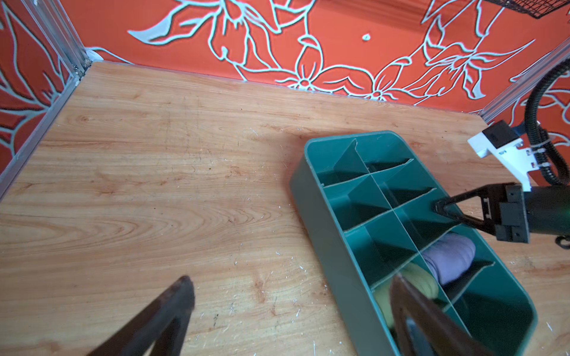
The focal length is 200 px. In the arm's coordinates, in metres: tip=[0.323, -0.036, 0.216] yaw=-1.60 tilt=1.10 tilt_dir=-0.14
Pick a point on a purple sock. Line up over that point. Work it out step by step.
Purple sock: at (447, 258)
Spot straight below the gripper: (252, 312)
Offset right in the picture ≈ 0.259 m
Offset up in the picture ≈ 0.056 m
Picture right, in the arm's axes = (cos(yaw), sin(yaw)) = (cos(-1.60), sin(-1.60)) = (-0.029, -1.000)
Picture up, in the arm's axes = (-sin(yaw), cos(yaw)) = (1.000, -0.029)
Move = offset right × picture right + offset up × picture up = 0.259 × (-0.029, -1.000) + 0.056 × (1.000, -0.029) = (0.048, -0.261) m
Target = tip + move = (0.323, -0.036) + (0.048, -0.261) = (0.371, -0.297) m
Distance to move = √(0.048² + (-0.261)²) = 0.265 m
Lined up before moving (within 0.02 m)? 0.265 ≥ 0.02, so no
